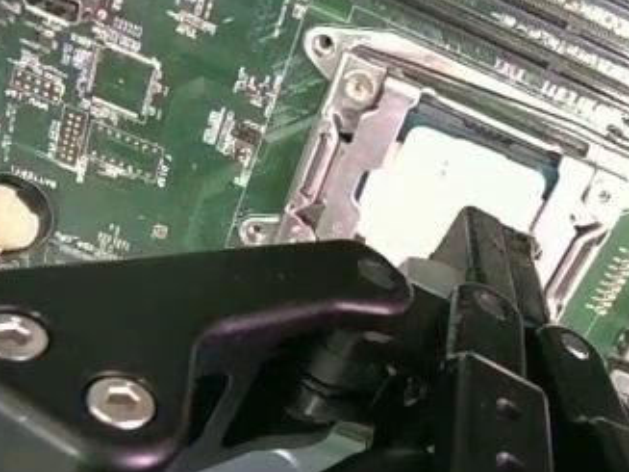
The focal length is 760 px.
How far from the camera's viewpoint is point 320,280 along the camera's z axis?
104mm

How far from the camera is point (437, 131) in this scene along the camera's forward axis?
0.196 meters

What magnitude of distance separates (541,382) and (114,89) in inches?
5.83

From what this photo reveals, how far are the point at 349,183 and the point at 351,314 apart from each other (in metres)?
0.107

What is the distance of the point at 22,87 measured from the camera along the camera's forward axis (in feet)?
0.721

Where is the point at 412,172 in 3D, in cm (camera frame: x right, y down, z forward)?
(2.6, -1.7, 20.1)

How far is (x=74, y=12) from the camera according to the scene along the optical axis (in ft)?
0.642

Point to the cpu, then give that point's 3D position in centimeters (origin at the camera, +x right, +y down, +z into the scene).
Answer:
[464,164], at (3.9, -1.9, 19.7)

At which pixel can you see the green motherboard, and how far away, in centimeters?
(110, 68), 21.3 centimeters

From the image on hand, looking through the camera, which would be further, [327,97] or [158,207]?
[158,207]

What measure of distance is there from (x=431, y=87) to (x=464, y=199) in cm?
3.0

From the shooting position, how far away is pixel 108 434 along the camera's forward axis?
0.068m

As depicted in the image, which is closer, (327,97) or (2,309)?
(2,309)

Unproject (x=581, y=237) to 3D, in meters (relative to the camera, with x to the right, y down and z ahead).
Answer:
(0.073, 0.000, 0.202)

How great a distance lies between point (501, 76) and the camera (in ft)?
0.632

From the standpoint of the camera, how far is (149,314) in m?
0.084

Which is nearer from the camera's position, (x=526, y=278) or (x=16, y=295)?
(x=16, y=295)

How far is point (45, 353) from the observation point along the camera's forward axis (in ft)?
0.244

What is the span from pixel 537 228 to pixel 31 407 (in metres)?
0.158
